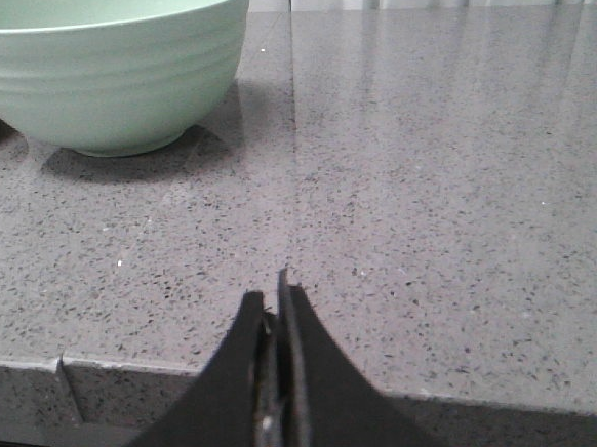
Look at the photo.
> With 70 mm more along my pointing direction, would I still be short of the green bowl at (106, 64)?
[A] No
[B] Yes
B
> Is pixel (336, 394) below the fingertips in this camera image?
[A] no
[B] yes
B
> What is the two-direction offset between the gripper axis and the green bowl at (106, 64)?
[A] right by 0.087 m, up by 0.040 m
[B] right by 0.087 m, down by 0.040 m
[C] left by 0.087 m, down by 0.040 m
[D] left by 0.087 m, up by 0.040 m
D
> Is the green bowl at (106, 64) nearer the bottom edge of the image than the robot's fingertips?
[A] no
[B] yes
A
